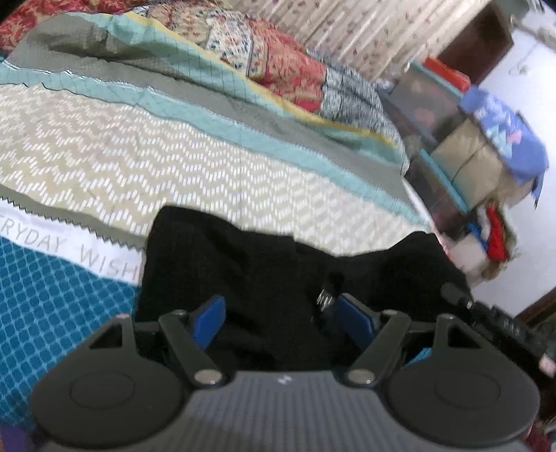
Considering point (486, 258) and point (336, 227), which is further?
point (486, 258)

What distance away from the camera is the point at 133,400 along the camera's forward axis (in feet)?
0.15

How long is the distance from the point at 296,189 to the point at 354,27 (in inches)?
48.09

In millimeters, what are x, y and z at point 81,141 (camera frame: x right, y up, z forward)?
(-282, 136, 258)

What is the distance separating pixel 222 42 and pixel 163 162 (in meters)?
0.44

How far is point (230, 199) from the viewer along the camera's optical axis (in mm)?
377

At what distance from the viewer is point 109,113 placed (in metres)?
0.33

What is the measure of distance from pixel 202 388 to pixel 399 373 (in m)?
0.05

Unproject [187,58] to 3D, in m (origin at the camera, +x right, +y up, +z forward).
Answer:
(-0.230, 0.429, 0.475)

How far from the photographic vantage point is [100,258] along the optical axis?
208 mm

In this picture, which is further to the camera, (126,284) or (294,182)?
(294,182)

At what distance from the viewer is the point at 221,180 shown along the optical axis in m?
0.39

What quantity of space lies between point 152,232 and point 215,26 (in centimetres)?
64.4

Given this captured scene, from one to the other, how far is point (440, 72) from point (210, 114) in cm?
133.0

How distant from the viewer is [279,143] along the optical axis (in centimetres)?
57.0

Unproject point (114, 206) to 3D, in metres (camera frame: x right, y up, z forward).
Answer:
(-0.193, 0.037, 0.248)

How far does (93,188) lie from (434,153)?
1199mm

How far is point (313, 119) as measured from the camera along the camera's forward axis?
67.4 cm

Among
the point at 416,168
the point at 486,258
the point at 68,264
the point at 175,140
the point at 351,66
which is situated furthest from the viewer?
the point at 351,66

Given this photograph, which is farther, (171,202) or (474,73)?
(474,73)

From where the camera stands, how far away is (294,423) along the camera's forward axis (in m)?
0.04

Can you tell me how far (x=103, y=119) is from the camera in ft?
1.01

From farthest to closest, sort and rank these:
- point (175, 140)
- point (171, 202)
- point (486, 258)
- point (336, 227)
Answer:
point (486, 258), point (336, 227), point (175, 140), point (171, 202)
